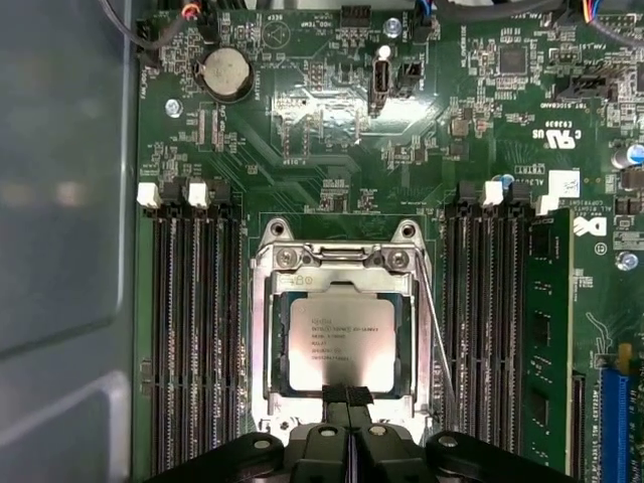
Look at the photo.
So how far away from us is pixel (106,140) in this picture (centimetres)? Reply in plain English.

The distance between the lens and pixel (106,140) is 15.5 cm.

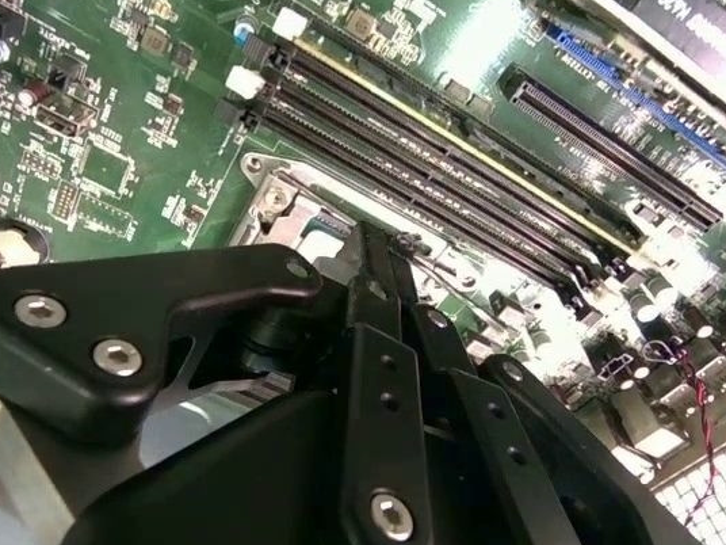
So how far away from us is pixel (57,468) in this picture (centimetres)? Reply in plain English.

The distance between the lens and pixel (57,468) is 6.3 cm.

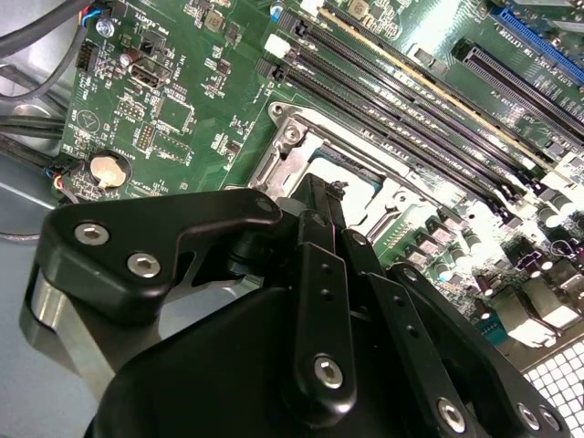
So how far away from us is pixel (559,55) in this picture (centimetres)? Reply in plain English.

The distance between the lens and pixel (559,55) is 14.8 cm.

